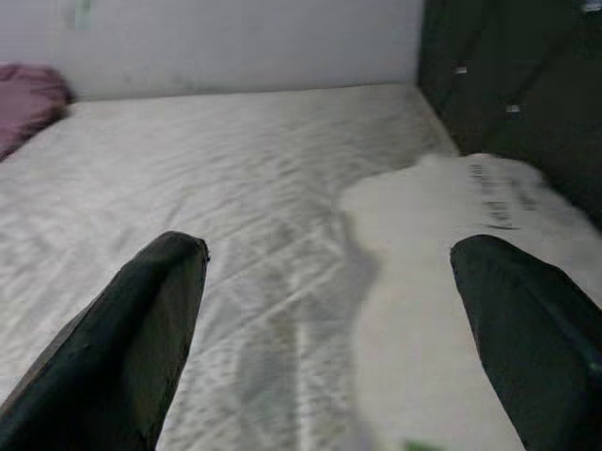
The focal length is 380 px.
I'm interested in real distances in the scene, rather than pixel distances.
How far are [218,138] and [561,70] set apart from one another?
798mm

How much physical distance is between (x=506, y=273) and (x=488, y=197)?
1.381ft

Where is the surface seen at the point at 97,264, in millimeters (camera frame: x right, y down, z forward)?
(-365, 75, 680)

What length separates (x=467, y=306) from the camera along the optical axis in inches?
3.88

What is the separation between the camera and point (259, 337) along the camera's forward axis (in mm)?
539

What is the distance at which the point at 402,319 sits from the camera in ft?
1.240

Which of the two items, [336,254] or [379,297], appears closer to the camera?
[379,297]

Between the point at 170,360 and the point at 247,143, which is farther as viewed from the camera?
the point at 247,143

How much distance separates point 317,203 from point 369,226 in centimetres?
27.7

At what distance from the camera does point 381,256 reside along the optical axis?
1.505 ft

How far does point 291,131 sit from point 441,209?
67.8 centimetres

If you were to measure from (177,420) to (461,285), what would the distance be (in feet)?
1.487

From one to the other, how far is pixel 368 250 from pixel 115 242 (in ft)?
1.638

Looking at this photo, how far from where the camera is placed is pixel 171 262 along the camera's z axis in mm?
80

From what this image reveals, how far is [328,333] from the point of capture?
1.776ft

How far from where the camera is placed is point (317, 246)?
683 mm

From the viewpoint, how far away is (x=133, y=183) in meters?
0.901

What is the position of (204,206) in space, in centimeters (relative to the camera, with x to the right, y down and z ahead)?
(-20.5, -3.4, 80.4)

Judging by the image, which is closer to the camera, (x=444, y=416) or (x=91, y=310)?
(x=91, y=310)

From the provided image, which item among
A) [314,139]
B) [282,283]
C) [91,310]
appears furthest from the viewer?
[314,139]

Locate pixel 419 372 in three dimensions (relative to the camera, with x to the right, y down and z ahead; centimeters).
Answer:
(10.3, 13.1, 33.4)

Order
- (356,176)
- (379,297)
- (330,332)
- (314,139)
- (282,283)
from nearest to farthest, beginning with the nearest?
1. (379,297)
2. (330,332)
3. (282,283)
4. (356,176)
5. (314,139)

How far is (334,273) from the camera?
629 millimetres
